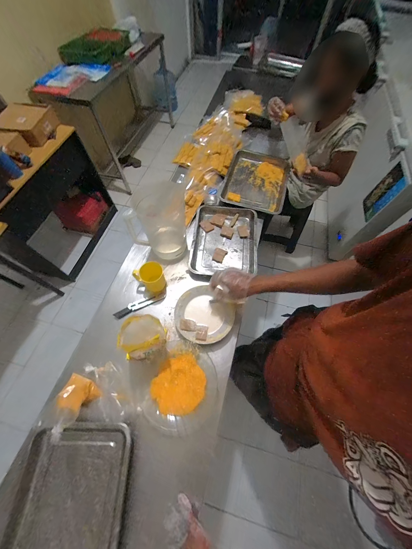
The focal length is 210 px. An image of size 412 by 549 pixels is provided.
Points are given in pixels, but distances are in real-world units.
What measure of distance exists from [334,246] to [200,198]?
4.594 ft

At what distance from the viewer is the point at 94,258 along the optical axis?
1.753 meters

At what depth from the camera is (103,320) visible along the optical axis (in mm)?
787

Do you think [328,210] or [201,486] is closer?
[201,486]

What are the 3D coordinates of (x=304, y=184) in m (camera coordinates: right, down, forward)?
(0.590, -0.540, 1.242)

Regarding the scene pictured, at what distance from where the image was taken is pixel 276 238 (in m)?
1.764

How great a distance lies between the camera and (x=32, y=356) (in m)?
1.644

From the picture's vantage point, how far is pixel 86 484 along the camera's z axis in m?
0.517

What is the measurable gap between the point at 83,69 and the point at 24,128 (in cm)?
67.0

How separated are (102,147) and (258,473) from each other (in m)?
2.577

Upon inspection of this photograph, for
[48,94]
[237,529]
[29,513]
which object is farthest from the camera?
[48,94]

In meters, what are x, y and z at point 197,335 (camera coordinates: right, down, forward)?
(-0.028, 0.192, 0.650)

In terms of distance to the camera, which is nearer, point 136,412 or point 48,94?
point 136,412

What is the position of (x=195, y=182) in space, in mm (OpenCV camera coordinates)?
(-50, -420, 944)

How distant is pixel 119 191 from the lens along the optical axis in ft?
6.621

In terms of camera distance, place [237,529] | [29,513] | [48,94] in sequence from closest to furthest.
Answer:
[29,513] < [237,529] < [48,94]

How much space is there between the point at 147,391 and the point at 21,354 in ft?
5.283

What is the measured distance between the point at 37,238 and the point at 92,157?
0.894 meters

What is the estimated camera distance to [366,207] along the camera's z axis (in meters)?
1.395

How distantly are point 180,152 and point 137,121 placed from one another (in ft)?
5.103

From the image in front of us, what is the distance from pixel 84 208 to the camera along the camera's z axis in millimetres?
1715

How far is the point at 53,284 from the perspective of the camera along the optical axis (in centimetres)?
155.7

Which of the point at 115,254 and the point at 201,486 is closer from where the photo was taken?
the point at 201,486
